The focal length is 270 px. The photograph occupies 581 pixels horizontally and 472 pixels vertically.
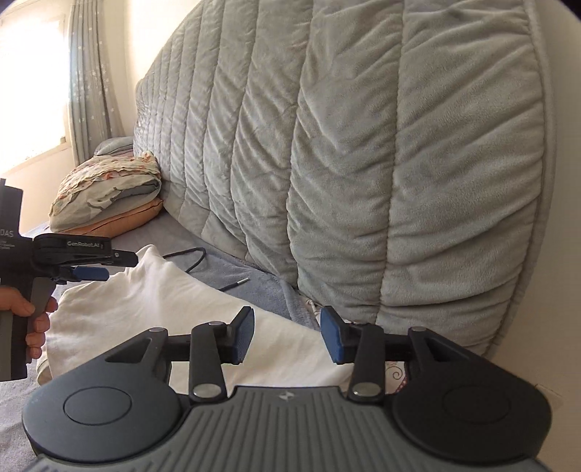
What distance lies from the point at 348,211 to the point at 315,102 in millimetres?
122

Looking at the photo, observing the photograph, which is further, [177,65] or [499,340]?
[177,65]

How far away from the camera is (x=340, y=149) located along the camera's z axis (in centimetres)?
24.1

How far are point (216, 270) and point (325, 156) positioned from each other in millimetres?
299

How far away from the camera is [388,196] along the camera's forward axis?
0.213m

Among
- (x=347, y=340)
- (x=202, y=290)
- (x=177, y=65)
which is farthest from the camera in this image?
(x=177, y=65)

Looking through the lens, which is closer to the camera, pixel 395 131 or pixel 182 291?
pixel 395 131

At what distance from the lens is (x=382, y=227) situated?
227mm

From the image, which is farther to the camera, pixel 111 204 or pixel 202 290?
pixel 111 204

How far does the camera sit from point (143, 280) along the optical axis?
1.067 feet

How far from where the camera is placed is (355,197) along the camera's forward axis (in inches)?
9.40

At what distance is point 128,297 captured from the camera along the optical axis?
12.02 inches

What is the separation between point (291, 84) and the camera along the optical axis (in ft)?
0.928

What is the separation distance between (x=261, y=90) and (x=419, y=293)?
317mm

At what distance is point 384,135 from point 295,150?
0.378 feet

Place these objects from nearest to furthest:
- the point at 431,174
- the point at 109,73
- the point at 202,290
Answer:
the point at 431,174
the point at 202,290
the point at 109,73

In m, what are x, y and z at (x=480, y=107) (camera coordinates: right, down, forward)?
(0.136, -0.097, 0.134)

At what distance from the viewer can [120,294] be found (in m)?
0.310

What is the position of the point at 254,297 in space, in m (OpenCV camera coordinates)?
(-0.046, 0.075, 0.387)

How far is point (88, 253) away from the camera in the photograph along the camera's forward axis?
0.673 feet

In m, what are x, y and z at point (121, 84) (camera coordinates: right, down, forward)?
(-1.516, -1.493, 1.809)

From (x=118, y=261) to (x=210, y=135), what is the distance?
12.03 inches

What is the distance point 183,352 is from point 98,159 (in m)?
1.072
